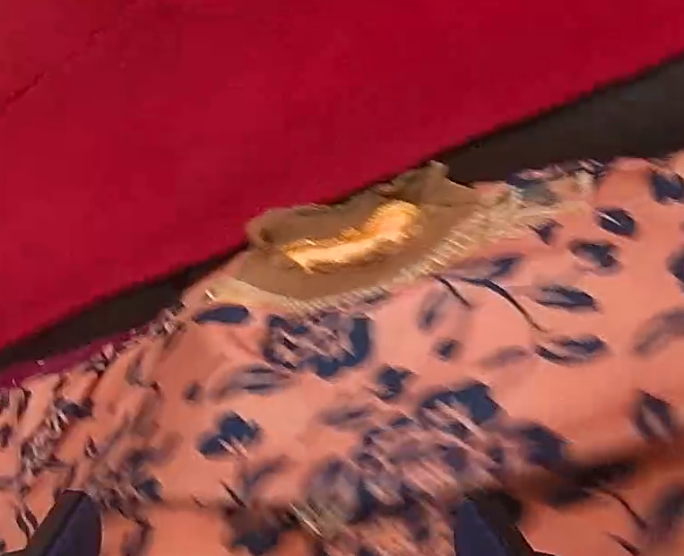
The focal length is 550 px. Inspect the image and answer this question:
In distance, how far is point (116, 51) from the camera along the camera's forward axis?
445 mm

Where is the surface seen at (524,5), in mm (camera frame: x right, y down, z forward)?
(129, -187, 331)

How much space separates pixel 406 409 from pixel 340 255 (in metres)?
0.139

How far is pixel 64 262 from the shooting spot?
1.588 ft

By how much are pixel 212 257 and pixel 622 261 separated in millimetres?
307

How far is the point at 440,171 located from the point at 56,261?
14.57 inches

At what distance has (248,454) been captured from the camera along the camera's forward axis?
8.70 inches

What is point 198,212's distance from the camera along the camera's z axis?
0.430 meters

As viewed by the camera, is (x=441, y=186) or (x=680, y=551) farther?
(x=441, y=186)

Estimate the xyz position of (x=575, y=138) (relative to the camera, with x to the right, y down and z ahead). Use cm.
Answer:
(15.3, -9.3, 32.9)

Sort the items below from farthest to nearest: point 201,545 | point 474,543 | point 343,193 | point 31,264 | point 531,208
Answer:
point 31,264 > point 343,193 > point 531,208 > point 201,545 > point 474,543

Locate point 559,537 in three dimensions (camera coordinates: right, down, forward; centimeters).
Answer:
(6.8, 7.5, 14.4)

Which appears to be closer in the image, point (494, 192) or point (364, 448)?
point (364, 448)

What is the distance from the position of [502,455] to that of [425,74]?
0.274 metres

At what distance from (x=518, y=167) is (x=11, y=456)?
16.03 inches

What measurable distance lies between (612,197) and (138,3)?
0.416 meters

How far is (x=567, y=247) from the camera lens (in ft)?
0.811

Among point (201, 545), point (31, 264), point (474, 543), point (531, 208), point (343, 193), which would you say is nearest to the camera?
point (474, 543)

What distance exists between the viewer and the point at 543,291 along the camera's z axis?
23.0 cm

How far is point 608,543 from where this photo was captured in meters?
0.135

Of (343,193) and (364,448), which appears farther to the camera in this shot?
(343,193)

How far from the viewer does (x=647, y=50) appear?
0.305 m

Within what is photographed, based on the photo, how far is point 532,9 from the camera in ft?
1.081
